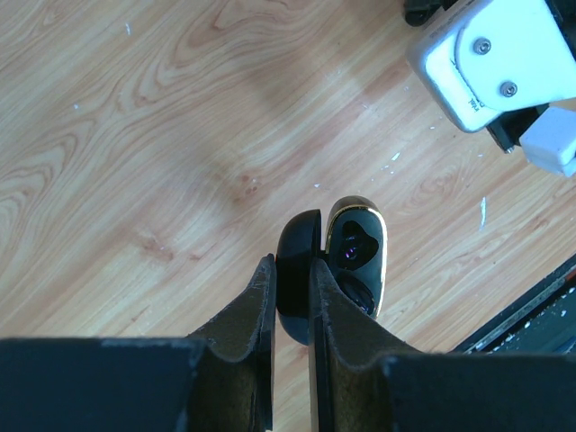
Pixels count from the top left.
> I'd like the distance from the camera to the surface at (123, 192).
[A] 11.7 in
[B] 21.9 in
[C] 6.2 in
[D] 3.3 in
A
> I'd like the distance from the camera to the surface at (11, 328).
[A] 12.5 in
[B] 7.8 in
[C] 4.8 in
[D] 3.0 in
A
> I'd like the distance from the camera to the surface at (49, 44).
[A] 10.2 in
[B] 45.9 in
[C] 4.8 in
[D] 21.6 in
A
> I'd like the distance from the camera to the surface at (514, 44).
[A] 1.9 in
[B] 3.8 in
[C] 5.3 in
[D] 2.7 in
C
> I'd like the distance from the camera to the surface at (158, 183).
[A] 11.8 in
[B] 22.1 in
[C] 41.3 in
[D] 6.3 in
A
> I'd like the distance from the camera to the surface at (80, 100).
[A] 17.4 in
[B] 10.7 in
B
